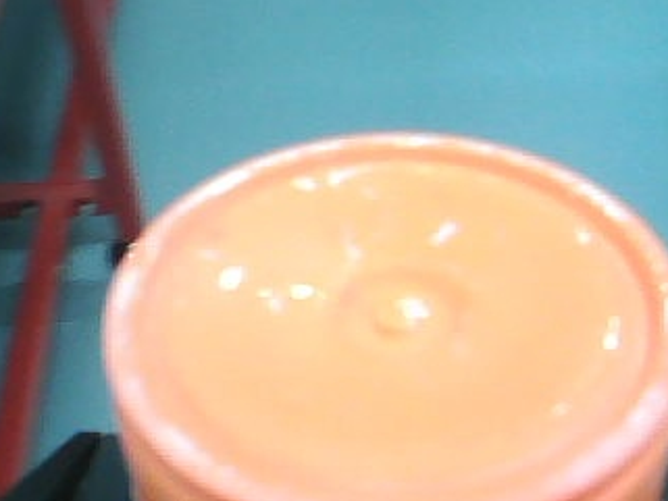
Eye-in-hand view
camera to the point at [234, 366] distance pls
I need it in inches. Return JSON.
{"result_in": 3.8}
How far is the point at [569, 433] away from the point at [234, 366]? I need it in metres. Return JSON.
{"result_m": 0.031}
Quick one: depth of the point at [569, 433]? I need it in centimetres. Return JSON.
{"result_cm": 8.9}
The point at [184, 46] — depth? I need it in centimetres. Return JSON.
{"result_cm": 190.4}
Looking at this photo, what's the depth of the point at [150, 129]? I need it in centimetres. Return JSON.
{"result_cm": 173.9}
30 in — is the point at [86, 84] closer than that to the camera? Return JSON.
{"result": false}
